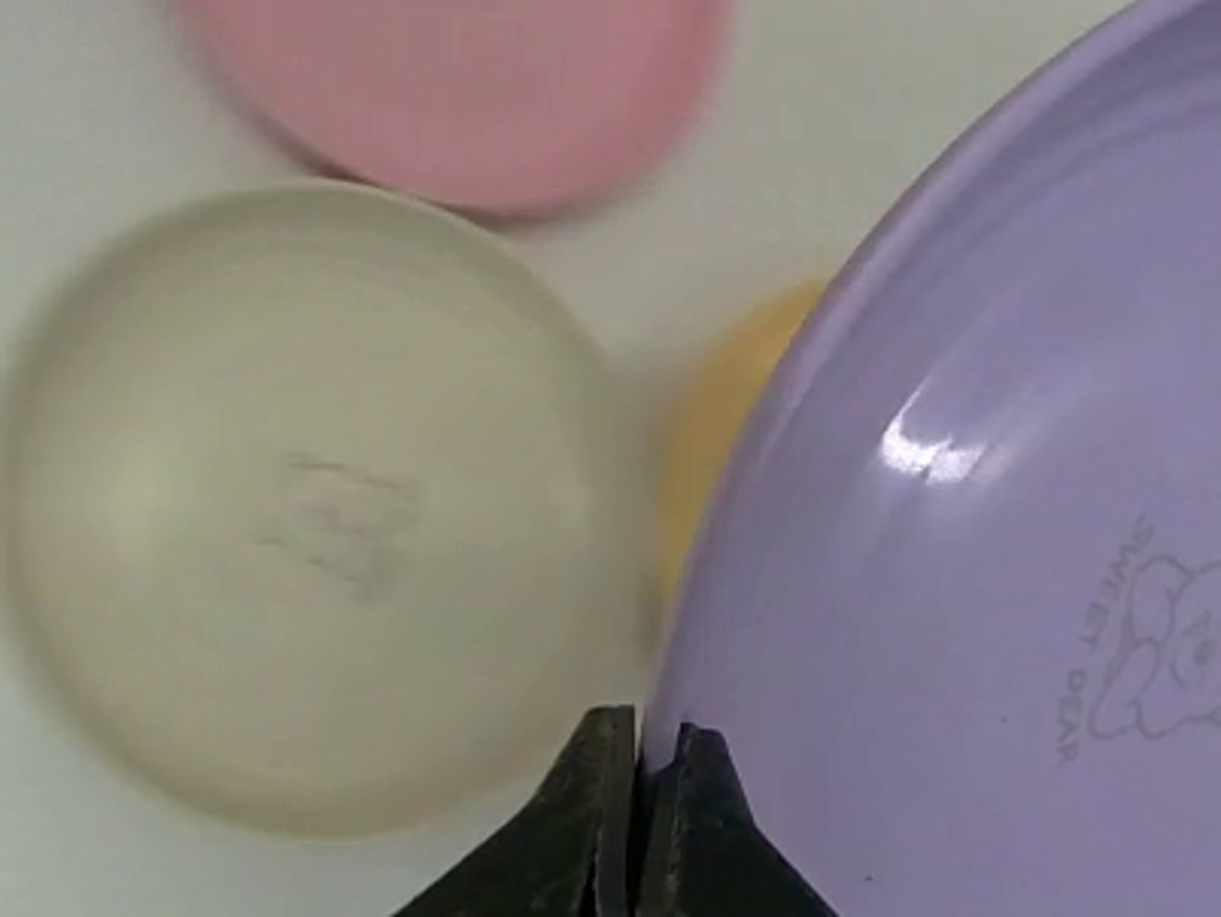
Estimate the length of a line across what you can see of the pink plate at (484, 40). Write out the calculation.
Real size: about 18.0 cm
Opposite edges: (205, 44), (721, 44)
Size in the image = 721 - 205 = 516 px
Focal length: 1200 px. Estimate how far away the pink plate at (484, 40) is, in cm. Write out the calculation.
Depth = focal length * real size / size in the image = 1200 * 18.0 / 516 = 41.9 cm
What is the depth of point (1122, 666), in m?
0.172
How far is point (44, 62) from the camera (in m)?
0.336
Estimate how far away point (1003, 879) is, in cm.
17.9
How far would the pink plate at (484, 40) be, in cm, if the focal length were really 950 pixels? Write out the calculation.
Depth = focal length * real size / size in the image = 950 * 18.0 / 516 = 33.1 cm
